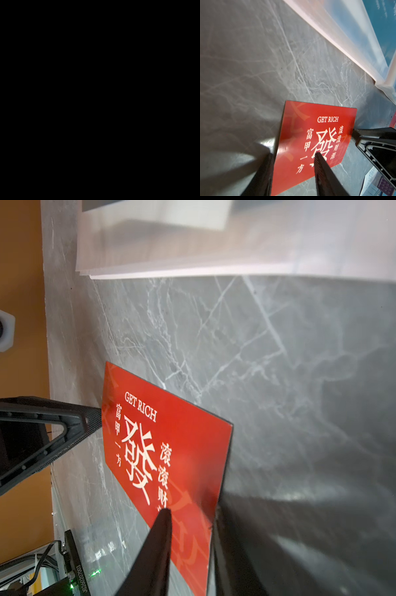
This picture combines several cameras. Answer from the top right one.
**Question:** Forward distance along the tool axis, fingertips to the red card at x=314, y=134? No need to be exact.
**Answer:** 3 cm

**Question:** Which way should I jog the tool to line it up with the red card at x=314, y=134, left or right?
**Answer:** right

